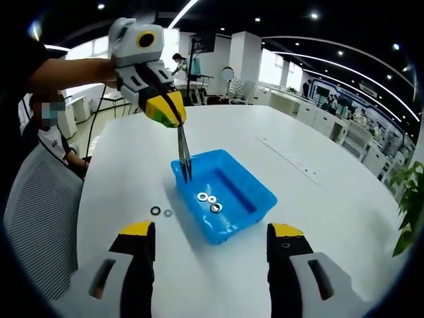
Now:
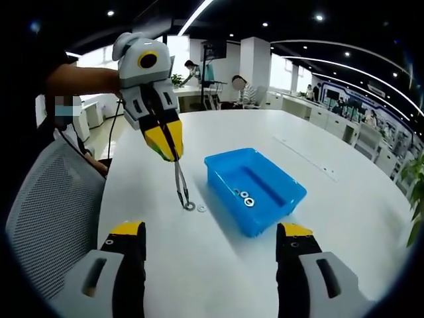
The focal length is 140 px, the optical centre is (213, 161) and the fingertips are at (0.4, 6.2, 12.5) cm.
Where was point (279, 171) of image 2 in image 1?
[250, 176]
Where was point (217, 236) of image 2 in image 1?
[182, 243]
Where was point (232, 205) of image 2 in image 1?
[197, 211]
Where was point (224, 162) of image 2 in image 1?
[194, 165]
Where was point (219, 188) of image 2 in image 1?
[185, 193]
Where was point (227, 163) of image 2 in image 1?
[198, 166]
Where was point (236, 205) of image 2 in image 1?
[198, 213]
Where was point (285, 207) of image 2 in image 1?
[254, 213]
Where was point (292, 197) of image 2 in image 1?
[263, 204]
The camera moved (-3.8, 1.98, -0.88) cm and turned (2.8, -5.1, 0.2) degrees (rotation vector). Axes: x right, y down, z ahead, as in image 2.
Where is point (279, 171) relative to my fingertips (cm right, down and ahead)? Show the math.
Match in image 1: (250, 176)
Lens distortion: too large to triangulate
Depth ≈ 24.7 cm
Right of the camera ≈ 12.8 cm
Down from the camera ≈ 2.0 cm
From the fingertips = (right, down, depth) - fingertips = (12.8, 2.0, 24.7) - (0.4, 6.2, 12.5) = (12.4, -4.2, 12.2) cm
Between the fingers? no
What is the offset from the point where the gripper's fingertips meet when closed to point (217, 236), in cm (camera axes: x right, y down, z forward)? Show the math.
Match in image 1: (182, 243)
Lens distortion: too large to triangulate
Depth ≈ 18.7 cm
Right of the camera ≈ 0.7 cm
Down from the camera ≈ 11.2 cm
From the fingertips = (right, down, depth) - fingertips = (0.7, 11.2, 18.7) - (0.4, 6.2, 12.5) = (0.3, 5.0, 6.2) cm
Between the fingers? no
